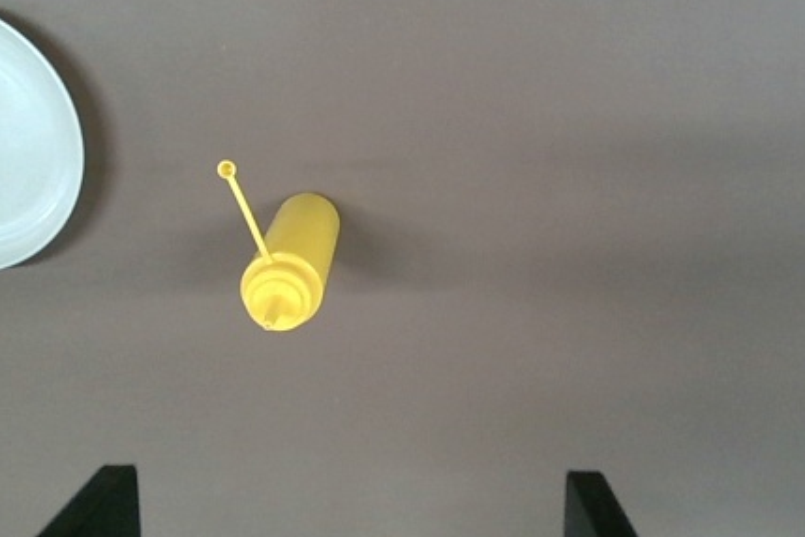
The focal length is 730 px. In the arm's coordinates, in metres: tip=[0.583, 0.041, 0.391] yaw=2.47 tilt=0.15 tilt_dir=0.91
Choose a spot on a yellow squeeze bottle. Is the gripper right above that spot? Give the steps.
Yellow squeeze bottle: pixel (282, 286)
Going straight down, the gripper lands at: (385, 164)
Gap right in the picture ≈ -0.057 m
Gap up in the picture ≈ -0.041 m
Picture right, in the arm's axes = (cos(yaw), sin(yaw)) = (cos(2.47), sin(2.47)) = (-0.783, 0.622)
Picture up, in the arm's axes = (-sin(yaw), cos(yaw)) = (-0.622, -0.783)
Move = gap right × picture right + gap up × picture up = -0.057 × (-0.783, 0.622) + (-0.041) × (-0.622, -0.783) = (0.070, -0.003) m
New position = tip + move = (0.583, 0.041) + (0.070, -0.003) = (0.653, 0.038) m
Length of the move = √(0.070² + (-0.003)²) = 0.070 m
Lined up (within 0.02 m)? 0.070 ≥ 0.02, so no
